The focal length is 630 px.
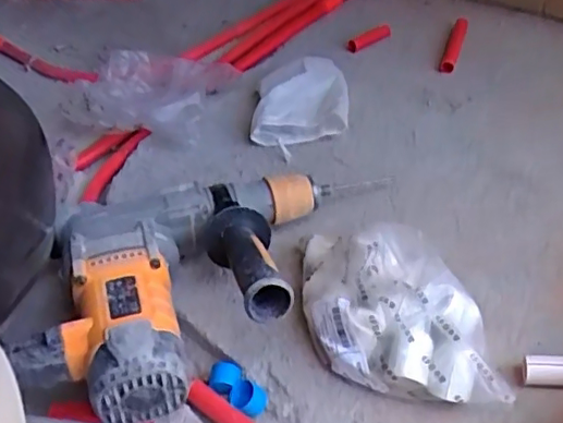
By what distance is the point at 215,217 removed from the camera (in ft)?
2.038

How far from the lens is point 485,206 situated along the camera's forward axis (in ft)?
2.330

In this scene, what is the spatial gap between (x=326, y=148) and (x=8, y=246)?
1.941ft

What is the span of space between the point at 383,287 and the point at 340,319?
0.051 m

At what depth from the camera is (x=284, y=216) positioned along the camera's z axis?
703mm

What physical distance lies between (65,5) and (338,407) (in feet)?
2.769

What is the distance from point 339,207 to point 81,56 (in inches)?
21.48

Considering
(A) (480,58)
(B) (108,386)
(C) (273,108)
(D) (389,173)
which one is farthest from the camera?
(A) (480,58)

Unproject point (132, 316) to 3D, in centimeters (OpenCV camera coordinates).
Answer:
(-12.3, 8.7, 52.7)

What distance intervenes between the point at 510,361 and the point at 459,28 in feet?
2.014

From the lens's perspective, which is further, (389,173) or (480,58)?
(480,58)

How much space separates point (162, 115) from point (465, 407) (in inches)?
20.53

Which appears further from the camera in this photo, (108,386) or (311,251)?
(311,251)

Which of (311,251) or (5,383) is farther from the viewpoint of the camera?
(311,251)

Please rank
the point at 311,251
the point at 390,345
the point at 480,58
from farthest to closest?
the point at 480,58 → the point at 311,251 → the point at 390,345

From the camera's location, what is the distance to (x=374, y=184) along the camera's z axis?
0.732 metres

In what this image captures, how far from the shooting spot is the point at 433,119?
0.862 m

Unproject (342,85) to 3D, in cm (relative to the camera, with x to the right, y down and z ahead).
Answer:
(8.0, -16.4, 82.3)

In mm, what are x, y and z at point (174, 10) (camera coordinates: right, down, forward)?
(-194, -367, 1153)

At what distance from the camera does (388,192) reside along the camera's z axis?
73.3cm

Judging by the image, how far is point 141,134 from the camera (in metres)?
0.822

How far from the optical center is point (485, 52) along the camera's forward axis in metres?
0.983

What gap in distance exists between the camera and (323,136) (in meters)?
0.803
